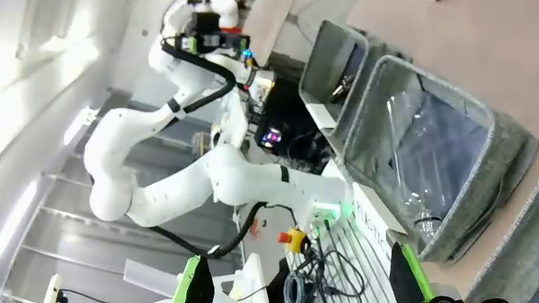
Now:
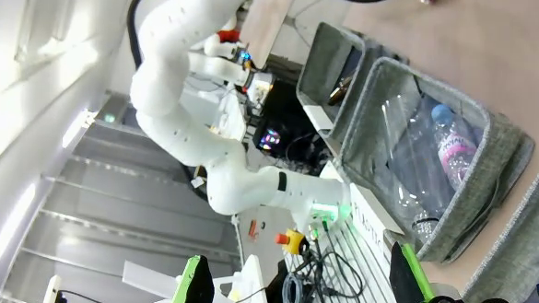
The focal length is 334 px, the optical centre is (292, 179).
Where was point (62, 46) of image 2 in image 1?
[63, 43]
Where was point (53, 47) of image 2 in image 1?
[55, 44]
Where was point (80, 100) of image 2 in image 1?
[82, 98]
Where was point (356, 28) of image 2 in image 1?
[359, 25]
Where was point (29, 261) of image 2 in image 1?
[31, 258]
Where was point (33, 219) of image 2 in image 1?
[34, 217]
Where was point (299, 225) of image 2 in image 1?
[301, 223]
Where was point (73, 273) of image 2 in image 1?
[74, 270]
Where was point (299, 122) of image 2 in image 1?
[301, 120]
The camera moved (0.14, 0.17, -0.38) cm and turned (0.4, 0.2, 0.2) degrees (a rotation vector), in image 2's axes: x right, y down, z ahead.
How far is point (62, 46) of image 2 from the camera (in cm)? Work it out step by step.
Match in image 1: (63, 43)
Lens distortion: too large to triangulate
Depth ≈ 282.5 cm
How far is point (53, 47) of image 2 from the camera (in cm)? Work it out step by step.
Match in image 1: (55, 44)
Lens distortion: too large to triangulate
Depth ≈ 264.1 cm
